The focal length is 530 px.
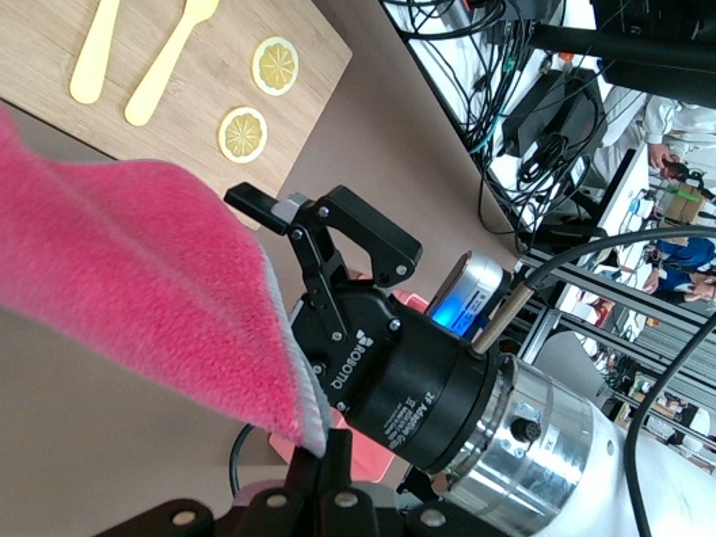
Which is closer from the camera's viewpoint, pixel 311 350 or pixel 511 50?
pixel 311 350

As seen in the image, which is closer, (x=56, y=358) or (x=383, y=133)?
(x=56, y=358)

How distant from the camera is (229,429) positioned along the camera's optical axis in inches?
28.96

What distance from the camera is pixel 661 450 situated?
11.38 inches

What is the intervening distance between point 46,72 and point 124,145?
0.271ft

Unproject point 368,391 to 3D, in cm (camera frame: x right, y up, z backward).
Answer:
(0.5, -6.5, -28.0)

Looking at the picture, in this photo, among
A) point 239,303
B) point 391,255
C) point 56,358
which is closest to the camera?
point 239,303

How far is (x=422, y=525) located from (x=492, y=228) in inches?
41.88

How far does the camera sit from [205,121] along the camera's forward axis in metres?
0.51

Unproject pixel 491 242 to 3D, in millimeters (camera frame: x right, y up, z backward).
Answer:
(294, 59, -1159)

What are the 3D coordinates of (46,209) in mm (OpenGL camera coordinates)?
(-103, 20, -172)

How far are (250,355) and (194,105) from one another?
1.324 feet

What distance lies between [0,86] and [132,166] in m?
0.26

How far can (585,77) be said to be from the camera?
1.03m

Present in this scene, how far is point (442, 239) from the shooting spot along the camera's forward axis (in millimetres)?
986

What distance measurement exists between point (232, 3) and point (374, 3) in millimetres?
211

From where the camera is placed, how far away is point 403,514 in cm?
12.0

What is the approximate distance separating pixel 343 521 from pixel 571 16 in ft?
3.68

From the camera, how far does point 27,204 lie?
17.3 centimetres

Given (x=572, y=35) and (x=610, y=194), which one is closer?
(x=572, y=35)

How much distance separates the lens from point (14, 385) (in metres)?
0.48

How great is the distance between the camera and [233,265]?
0.571 feet

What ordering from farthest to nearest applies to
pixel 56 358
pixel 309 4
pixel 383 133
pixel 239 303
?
pixel 383 133 → pixel 309 4 → pixel 56 358 → pixel 239 303
